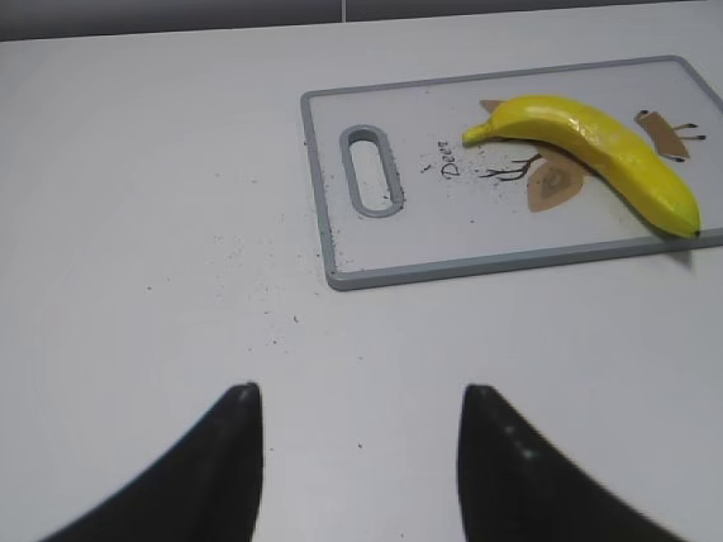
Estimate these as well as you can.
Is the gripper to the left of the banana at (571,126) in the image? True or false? True
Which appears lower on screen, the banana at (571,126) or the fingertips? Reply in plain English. The fingertips are lower in the picture.
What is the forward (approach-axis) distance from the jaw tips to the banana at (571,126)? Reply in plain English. Depth-wise, along the approach, the banana at (571,126) lies in front of the fingers by 38.8 cm.
